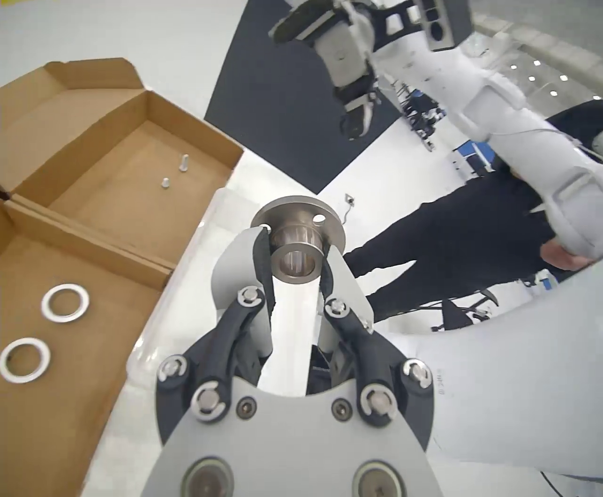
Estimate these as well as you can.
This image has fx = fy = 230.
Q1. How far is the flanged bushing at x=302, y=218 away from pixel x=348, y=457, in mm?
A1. 95 millimeters

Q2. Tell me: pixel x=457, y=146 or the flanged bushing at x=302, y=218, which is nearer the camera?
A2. The flanged bushing at x=302, y=218

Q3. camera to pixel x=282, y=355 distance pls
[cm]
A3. 40.8 centimeters

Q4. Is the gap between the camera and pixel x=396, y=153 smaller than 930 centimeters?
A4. Yes

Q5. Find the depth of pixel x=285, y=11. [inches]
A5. 30.0 inches

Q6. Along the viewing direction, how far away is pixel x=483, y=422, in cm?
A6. 29.0 centimeters

